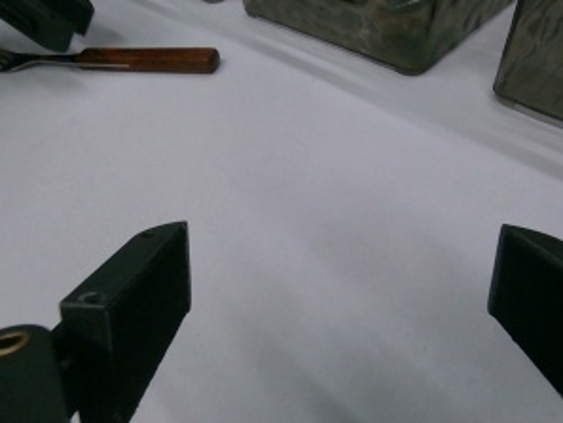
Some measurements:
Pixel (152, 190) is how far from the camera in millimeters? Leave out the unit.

196

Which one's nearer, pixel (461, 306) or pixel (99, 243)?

pixel (461, 306)

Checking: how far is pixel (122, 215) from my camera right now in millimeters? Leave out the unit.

189

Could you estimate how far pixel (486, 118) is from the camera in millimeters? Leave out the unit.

192

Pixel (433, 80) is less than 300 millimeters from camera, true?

Yes

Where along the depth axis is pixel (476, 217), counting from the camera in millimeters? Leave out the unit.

158

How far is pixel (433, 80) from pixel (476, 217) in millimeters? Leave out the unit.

93

